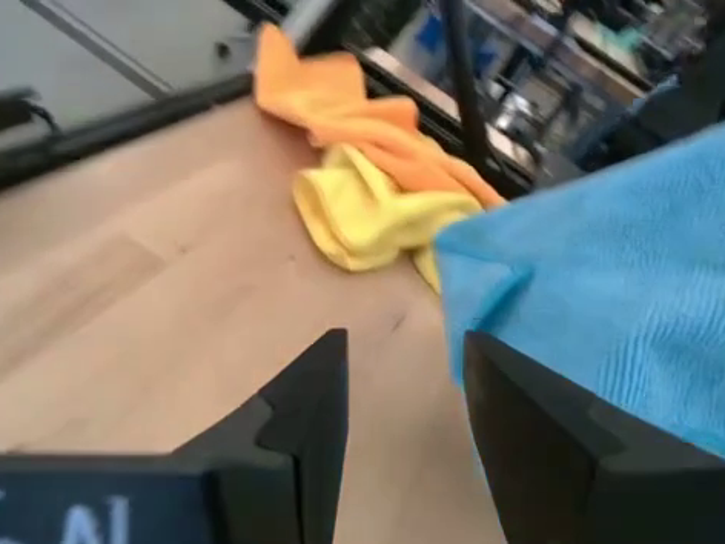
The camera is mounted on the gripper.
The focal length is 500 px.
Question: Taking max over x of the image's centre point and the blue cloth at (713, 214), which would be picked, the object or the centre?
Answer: the object

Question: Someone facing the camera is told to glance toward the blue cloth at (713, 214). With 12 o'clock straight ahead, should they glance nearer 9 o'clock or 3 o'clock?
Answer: 9 o'clock

